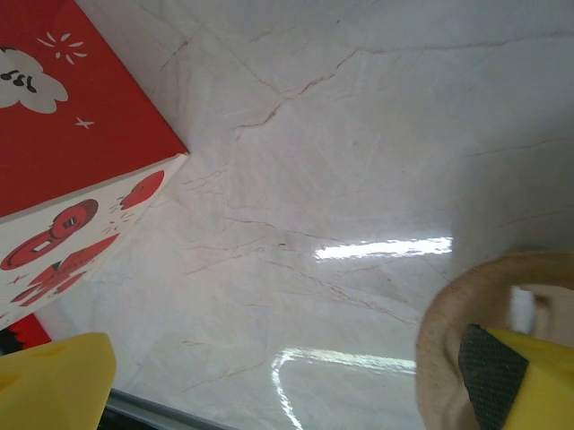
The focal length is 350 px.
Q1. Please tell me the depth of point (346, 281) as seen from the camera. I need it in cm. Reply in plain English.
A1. Estimated at 17.4 cm.

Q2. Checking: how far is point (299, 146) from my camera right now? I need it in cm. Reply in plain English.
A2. Somewhere near 15.5 cm.

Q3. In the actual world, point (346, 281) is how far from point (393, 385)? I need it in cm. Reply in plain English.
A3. Estimated: 6.6 cm.

